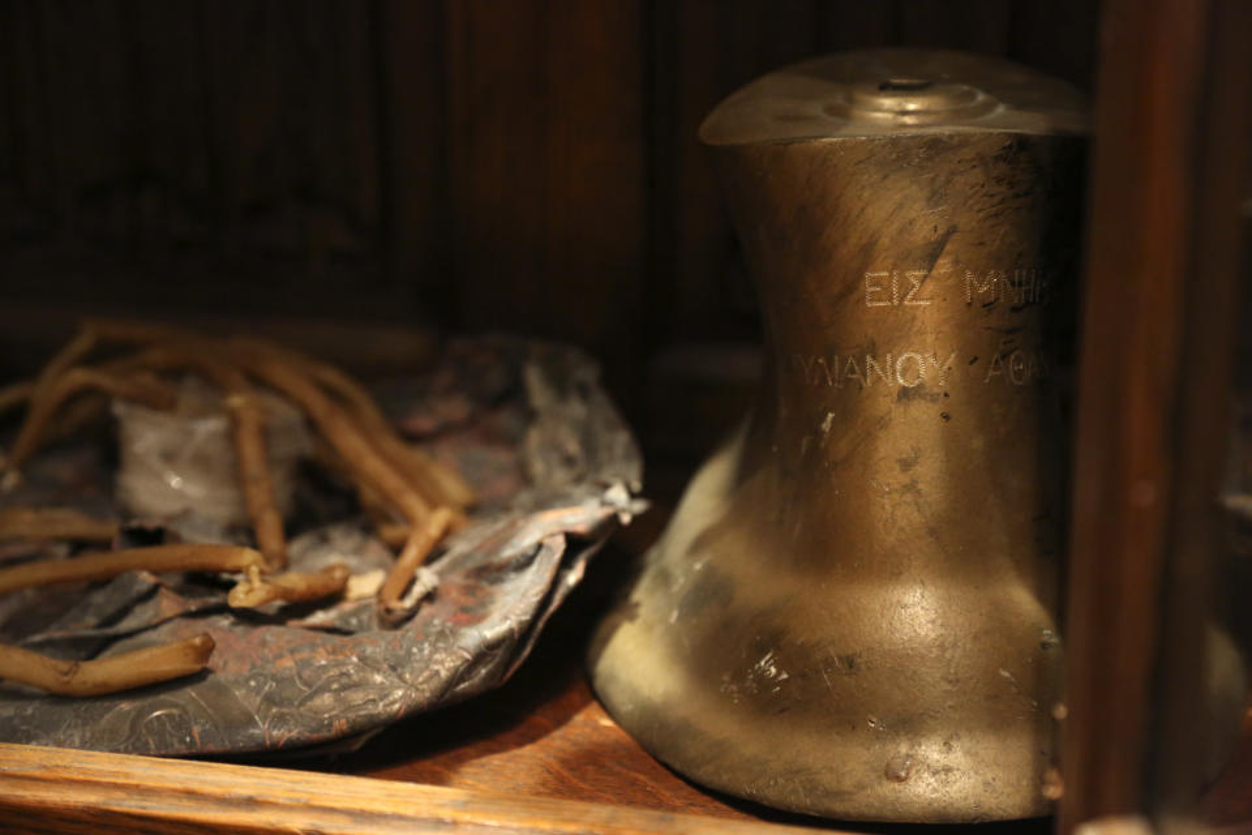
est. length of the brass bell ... 22.0 cm
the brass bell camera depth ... 56.5 cm
